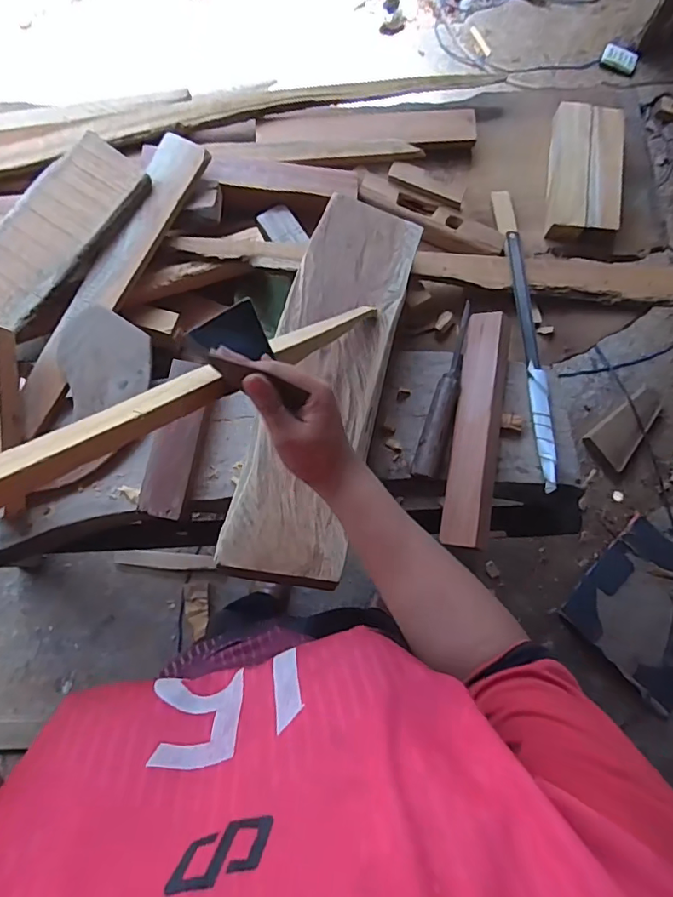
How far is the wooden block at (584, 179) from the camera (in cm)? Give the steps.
Edge pixels: (579, 102), (573, 238)
Real size ≈ 19.9 cm
Size in the image = sqrt((579 - 573)^2 + (238 - 102)^2) = 136 px
Focal length ≈ 500 px
Distance from the camera = focal length * real size / size in the image = 500 * 19.9 / 136 = 73.2 cm
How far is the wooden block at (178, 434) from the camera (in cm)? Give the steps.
Edge pixels: (196, 367), (156, 517)
Real size ≈ 18.2 cm
Size in the image = sqrt((196 - 156)^2 + (517 - 367)^2) = 155 px
Distance from the camera = focal length * real size / size in the image = 500 * 18.2 / 155 = 58.7 cm
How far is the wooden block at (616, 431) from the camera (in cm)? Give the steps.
Edge pixels: (651, 388), (598, 460)
Real size ≈ 24.4 cm
Size in the image = sqrt((651 - 598)^2 + (460 - 388)^2) = 89 px
Distance from the camera = focal length * real size / size in the image = 500 * 24.4 / 89 = 137.1 cm
